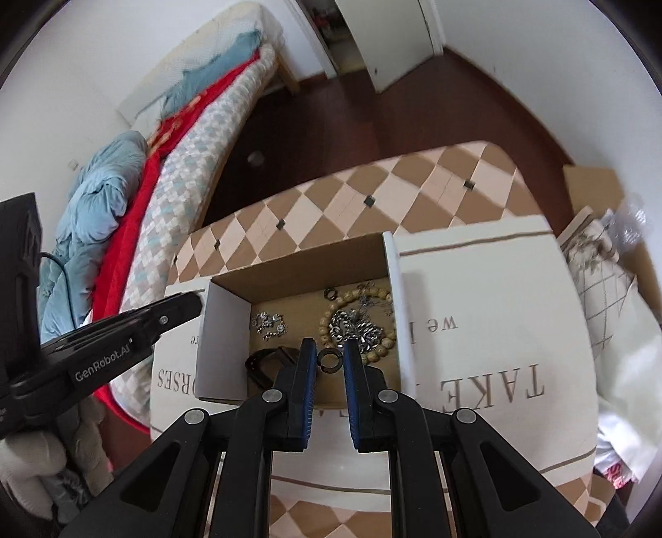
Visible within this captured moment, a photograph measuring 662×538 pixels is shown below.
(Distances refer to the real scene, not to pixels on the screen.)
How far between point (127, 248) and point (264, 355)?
0.487 meters

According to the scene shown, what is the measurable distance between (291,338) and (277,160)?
1.208 m

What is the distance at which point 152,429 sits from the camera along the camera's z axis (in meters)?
0.287

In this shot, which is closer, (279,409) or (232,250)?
(279,409)

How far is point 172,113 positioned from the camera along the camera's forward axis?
1242mm

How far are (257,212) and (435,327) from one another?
0.952 feet

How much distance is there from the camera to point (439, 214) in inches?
9.70

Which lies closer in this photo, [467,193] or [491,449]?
[491,449]

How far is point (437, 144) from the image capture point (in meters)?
0.864

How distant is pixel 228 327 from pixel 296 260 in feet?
0.350

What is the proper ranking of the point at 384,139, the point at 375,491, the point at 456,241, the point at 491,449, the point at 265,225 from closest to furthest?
1. the point at 491,449
2. the point at 375,491
3. the point at 456,241
4. the point at 265,225
5. the point at 384,139

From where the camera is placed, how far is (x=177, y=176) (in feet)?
1.867

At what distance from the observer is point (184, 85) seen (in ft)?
3.844

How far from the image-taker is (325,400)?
0.706 ft

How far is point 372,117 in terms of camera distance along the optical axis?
1.084m

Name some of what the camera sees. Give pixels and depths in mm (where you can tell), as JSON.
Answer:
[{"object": "open cardboard box", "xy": [219, 327], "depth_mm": 236}, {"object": "bead bracelet", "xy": [357, 324]}, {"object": "dark ring", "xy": [330, 361]}]

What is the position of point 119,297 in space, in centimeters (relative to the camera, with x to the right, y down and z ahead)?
(-45.1, 3.4, 41.2)

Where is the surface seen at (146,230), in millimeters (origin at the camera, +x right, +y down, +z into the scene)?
(-443, -124, 495)
